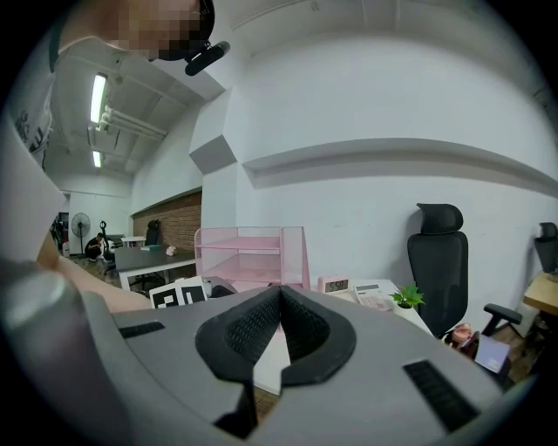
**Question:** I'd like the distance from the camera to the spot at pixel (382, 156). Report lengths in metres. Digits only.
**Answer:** 0.636

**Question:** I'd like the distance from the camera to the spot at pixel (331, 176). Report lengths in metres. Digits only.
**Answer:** 0.768

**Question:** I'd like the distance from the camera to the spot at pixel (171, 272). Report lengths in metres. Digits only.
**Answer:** 1.617

